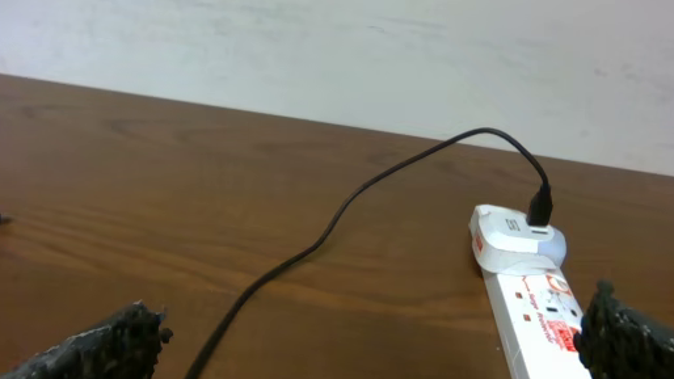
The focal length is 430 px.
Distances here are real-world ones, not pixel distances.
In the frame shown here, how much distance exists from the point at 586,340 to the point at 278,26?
549 millimetres

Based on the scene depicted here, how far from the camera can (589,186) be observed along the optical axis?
522 millimetres

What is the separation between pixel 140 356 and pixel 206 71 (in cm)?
56.9

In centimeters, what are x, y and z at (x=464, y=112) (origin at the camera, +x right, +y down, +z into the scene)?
(18.1, -10.9, 59.2)

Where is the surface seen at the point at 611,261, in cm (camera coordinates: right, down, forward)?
(26.6, 7.0, 39.5)

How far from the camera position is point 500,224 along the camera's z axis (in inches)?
13.39

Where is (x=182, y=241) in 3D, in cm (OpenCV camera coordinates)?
(-13.1, 4.5, 37.0)

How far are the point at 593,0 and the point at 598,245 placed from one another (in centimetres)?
30.6

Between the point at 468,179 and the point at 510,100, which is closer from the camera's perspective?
the point at 468,179

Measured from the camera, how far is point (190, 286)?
32.8 centimetres

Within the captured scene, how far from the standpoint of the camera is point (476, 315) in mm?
325

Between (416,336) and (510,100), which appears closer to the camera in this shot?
(416,336)

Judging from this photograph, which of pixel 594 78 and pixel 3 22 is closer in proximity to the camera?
pixel 594 78

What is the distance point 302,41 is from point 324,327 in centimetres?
39.9

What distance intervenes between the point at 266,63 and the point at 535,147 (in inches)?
15.85

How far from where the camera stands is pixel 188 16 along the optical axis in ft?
1.867

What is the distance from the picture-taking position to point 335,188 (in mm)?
468

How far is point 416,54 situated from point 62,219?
441 millimetres

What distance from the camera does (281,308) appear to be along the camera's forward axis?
0.316 meters

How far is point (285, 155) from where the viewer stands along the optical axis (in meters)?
0.521

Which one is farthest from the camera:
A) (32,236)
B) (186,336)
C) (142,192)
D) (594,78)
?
(594,78)

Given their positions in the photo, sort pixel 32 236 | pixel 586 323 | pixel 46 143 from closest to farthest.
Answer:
pixel 586 323 → pixel 32 236 → pixel 46 143

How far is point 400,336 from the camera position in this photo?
0.992 ft
